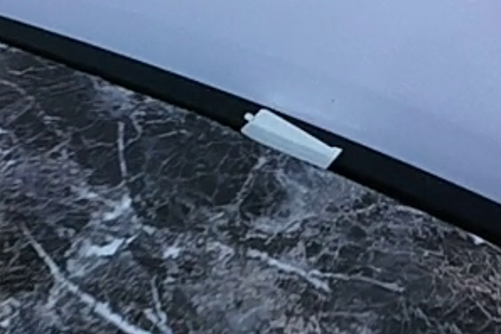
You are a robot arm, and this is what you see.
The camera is 27.4 cm above the table.
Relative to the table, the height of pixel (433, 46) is 8.1 cm.
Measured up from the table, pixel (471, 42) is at 9.2 cm.
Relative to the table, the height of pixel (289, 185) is 0.0 cm.
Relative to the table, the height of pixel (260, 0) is 7.4 cm.
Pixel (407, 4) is 10.0 cm above the table.
